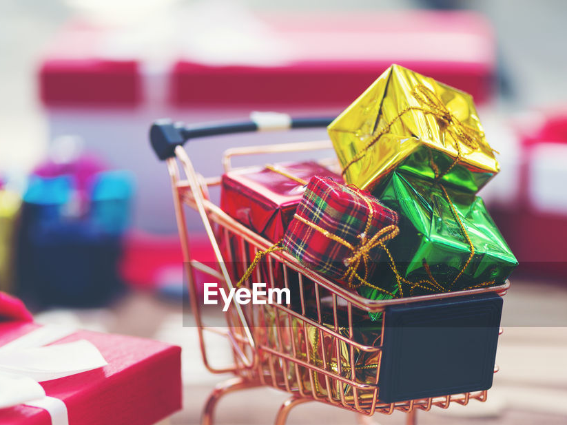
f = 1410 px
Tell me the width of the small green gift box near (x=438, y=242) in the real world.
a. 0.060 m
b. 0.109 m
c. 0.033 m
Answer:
c
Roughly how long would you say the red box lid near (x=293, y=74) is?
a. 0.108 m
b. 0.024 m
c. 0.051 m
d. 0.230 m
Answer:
d
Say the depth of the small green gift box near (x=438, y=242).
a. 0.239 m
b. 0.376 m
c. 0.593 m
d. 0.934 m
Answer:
b
